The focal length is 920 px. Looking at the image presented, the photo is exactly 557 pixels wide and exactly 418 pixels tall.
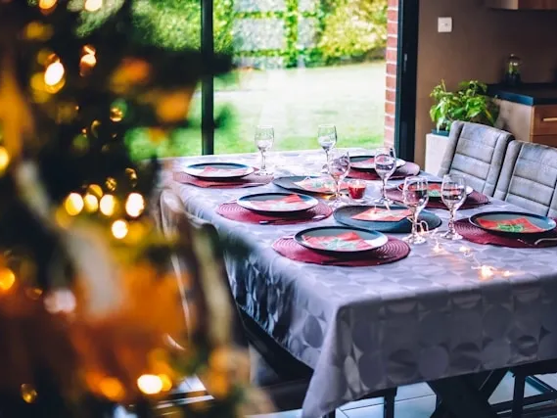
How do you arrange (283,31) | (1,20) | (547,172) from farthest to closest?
(283,31)
(547,172)
(1,20)

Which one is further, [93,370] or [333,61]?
[333,61]

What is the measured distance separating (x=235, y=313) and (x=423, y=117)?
327 cm

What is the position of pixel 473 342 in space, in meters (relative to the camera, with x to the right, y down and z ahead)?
(0.44, 0.30, 2.06)

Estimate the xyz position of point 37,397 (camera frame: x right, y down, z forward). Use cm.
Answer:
(-20, 16, 77)

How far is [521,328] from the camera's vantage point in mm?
2103

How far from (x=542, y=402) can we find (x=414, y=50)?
2543 mm

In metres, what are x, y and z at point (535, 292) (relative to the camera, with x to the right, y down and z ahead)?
(0.59, 0.19, 2.10)

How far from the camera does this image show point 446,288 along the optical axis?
2.03 m

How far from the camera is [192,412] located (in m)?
0.82

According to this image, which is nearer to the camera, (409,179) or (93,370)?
(93,370)

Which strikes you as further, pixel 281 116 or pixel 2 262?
pixel 281 116

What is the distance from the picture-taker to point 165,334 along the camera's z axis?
0.79 m

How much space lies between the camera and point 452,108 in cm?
494

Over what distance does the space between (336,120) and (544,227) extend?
2873 millimetres

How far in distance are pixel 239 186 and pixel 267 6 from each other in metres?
2.06

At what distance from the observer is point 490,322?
6.78 feet

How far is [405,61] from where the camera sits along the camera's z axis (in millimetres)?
5154

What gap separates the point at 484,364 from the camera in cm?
208

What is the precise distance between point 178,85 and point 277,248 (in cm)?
154

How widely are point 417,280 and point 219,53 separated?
1384mm

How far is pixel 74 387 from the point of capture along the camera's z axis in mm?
769

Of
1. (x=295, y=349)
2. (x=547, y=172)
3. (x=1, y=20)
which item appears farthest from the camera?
(x=547, y=172)
